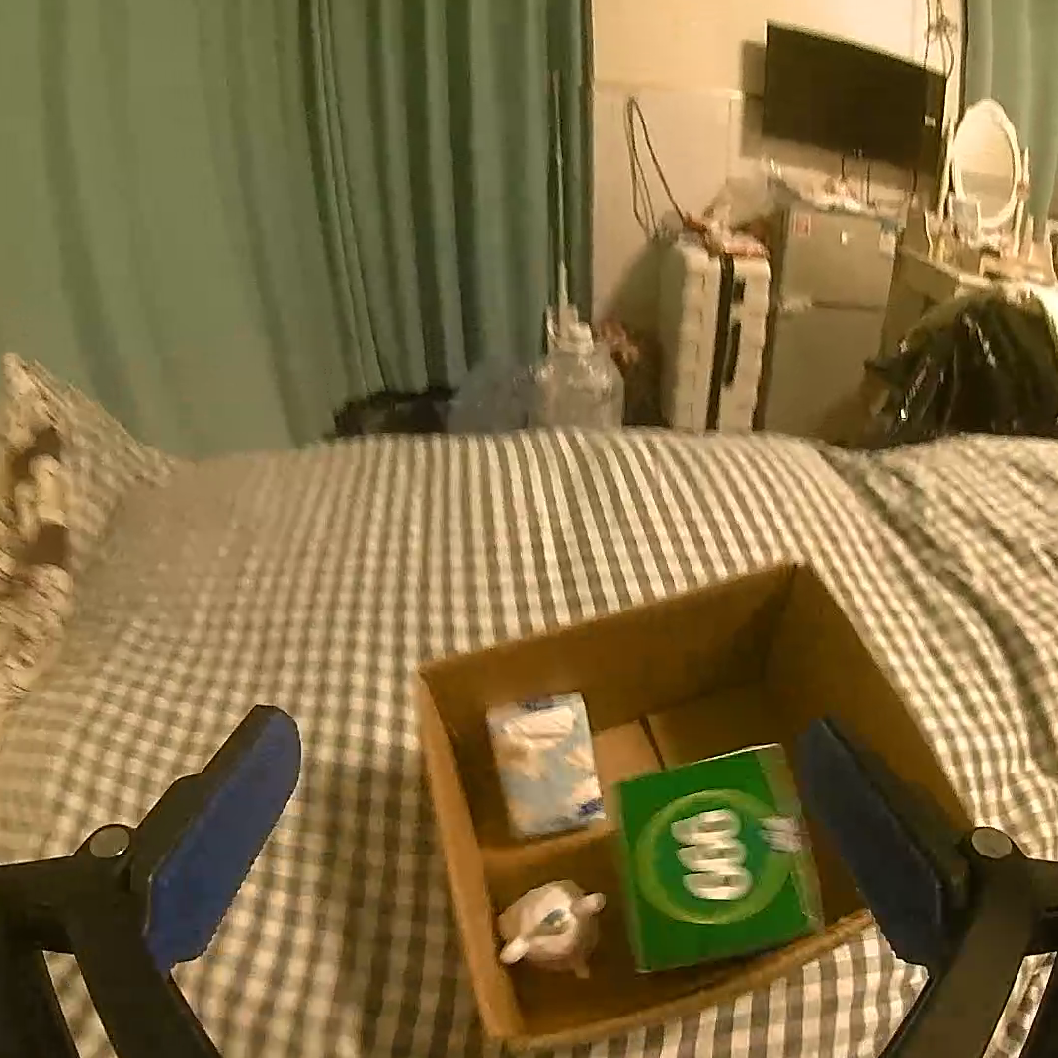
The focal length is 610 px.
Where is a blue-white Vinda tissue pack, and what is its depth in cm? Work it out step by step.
Position in the image: (544, 762)
Edge pixels: (498, 776), (593, 756)
Span in pixels = √((593 − 498)² + (776 − 756)²) = 97 px
Physical span ≈ 5.2 cm
Distance from the camera = focal length × physical span / span in pixels = 610 × 5.2 / 97 = 32.7 cm
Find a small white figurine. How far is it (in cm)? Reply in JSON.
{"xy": [550, 928], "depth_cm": 23.4}
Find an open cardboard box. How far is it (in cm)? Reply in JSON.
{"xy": [850, 655], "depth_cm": 28.6}
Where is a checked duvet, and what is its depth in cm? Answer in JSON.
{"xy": [373, 577], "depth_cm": 48.0}
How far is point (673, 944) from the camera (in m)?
0.20
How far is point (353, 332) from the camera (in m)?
2.05
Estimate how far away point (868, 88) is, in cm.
144.3
